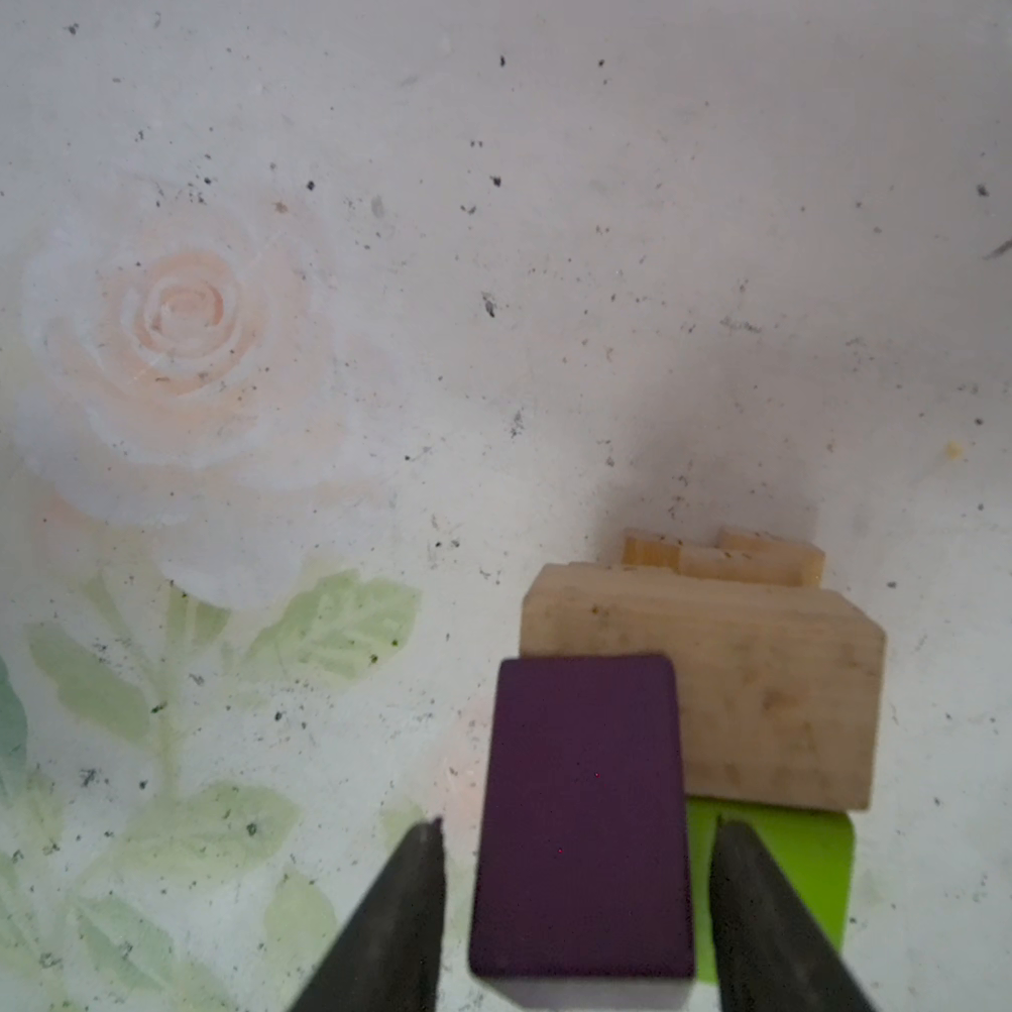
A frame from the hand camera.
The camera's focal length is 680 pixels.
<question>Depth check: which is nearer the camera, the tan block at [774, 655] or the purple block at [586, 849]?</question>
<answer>The purple block is closest.</answer>
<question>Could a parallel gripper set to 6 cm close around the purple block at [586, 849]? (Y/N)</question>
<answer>Y</answer>
